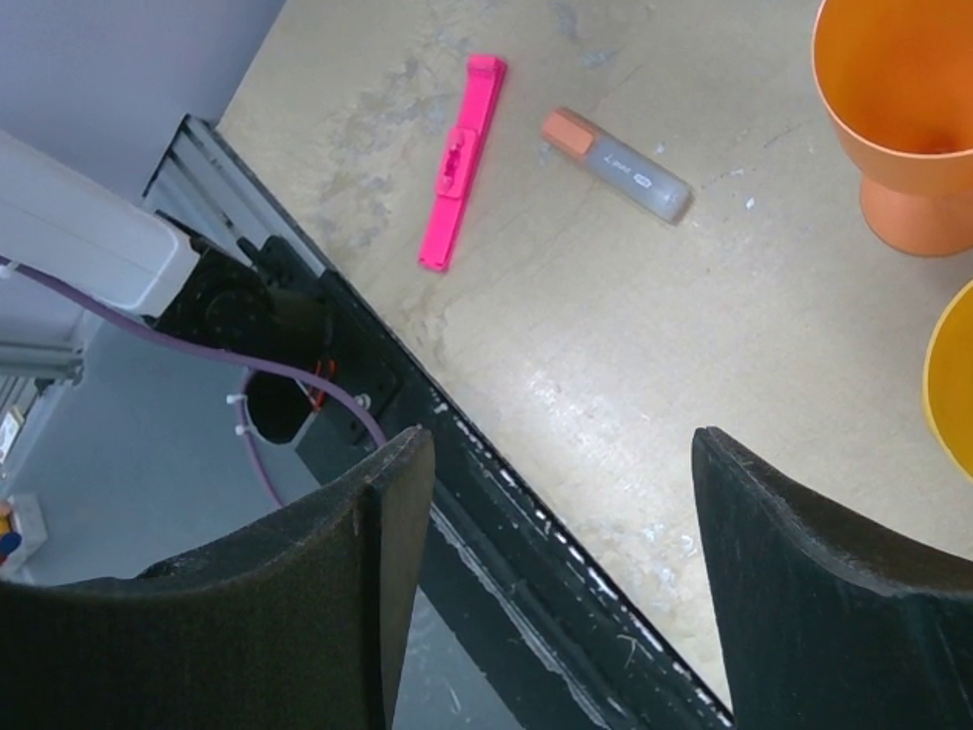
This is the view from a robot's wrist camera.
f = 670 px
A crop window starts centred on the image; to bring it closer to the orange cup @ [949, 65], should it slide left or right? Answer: Right.
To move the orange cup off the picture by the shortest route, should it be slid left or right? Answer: Right.
